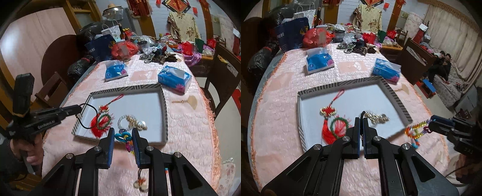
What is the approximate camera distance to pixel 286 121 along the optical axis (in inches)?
8.91

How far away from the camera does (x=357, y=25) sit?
6.818ft

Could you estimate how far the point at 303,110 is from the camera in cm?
25.9

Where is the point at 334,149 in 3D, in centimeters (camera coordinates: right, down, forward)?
(-2.1, 4.1, 6.5)

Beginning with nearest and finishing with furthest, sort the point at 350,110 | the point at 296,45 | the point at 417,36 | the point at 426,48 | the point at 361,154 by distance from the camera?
the point at 361,154 < the point at 350,110 < the point at 296,45 < the point at 426,48 < the point at 417,36

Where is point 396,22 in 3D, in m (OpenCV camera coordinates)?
(1.314, -2.787, 2.346)

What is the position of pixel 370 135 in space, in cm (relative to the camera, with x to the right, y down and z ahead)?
(1.1, 3.7, 8.9)

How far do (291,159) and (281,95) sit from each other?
25.0 centimetres

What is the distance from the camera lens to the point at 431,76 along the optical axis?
1795 millimetres

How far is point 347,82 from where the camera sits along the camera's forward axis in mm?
329

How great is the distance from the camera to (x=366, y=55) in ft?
1.821

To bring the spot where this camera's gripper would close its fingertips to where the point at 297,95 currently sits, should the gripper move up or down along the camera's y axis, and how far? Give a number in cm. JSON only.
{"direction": "up", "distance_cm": 4.5}

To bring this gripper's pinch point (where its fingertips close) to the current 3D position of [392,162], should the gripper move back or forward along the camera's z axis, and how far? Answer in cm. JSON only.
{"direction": "back", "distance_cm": 7.8}

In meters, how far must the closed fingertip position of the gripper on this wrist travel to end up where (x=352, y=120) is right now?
0.149

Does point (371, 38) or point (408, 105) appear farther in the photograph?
point (371, 38)

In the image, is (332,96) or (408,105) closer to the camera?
(332,96)

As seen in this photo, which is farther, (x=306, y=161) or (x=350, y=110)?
(x=350, y=110)

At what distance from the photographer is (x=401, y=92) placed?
393mm

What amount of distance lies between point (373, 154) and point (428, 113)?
41.8cm

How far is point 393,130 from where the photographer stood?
27.6 cm

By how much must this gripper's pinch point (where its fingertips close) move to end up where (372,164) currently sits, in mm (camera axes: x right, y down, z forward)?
(34, 144, 73)

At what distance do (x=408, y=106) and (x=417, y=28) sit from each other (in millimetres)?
3662

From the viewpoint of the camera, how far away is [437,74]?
5.610 ft

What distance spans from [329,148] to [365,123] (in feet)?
0.172

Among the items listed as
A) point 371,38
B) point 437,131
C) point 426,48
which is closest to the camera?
point 437,131

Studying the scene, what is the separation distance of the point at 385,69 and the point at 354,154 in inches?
15.71

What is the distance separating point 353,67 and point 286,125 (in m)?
0.380
